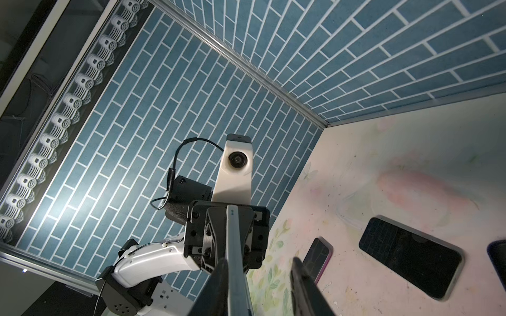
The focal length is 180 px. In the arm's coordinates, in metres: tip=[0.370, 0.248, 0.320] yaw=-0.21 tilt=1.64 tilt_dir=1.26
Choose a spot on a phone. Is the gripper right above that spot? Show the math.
Phone: at (235, 246)
Where the gripper would land: below the picture
Gap right in the picture ≈ -0.014 m
Gap up in the picture ≈ 0.023 m
Picture right, in the arm's axes = (cos(yaw), sin(yaw)) = (cos(-0.21), sin(-0.21)) = (0.978, -0.208)
Picture up, in the arm's axes = (-sin(yaw), cos(yaw)) = (0.208, 0.978)
Move = gap right × picture right + gap up × picture up = -0.014 × (0.978, -0.208) + 0.023 × (0.208, 0.978) = (-0.009, 0.025) m
Goal = tip + move = (0.370, 0.248) + (-0.009, 0.025) = (0.361, 0.273) m
Distance to move = √((-0.009)² + 0.025²) = 0.027 m
Lined up (within 0.02 m)? 0.027 ≥ 0.02, so no
